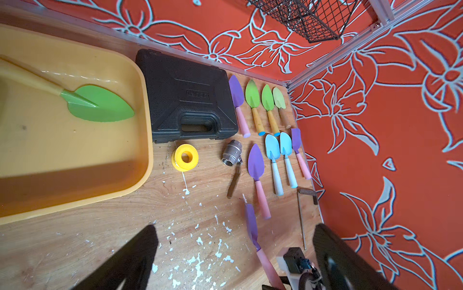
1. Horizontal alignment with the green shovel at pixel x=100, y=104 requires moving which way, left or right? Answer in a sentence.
Relative to the gripper, the green shovel at pixel x=100, y=104 is on the left.
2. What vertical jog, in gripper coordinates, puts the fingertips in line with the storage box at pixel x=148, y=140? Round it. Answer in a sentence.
The TCP, moving up or down in gripper coordinates to center on the storage box at pixel x=148, y=140, needs to go 5 centimeters down.
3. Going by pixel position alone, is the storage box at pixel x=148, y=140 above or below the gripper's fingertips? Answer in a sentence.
In the image, the storage box at pixel x=148, y=140 is above the gripper's fingertips.
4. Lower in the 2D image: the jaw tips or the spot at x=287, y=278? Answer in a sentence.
The spot at x=287, y=278 is lower in the 2D image.
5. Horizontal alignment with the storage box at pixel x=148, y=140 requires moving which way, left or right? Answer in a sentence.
Relative to the gripper, the storage box at pixel x=148, y=140 is on the left.
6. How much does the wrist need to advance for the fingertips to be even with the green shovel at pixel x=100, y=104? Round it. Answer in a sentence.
Depth-wise, along the approach, the green shovel at pixel x=100, y=104 lies in front of the fingers by 25 centimeters.
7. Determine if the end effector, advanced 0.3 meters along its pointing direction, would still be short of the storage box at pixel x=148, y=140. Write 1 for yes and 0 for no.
0
